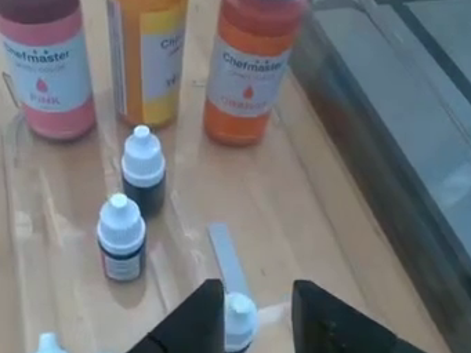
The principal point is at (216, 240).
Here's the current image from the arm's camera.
In cm, what are the coordinates of the bottle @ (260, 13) in a camera-aligned frame (x right, y down, z forward) whose origin is the gripper's fingertip point? (0.7, -10.4, 6.0)
What would the camera-frame (x right, y down, z forward) coordinates of the vial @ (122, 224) be, in cm, if you shifted the origin to the gripper's fingertips? (-4.2, -2.3, 4.5)
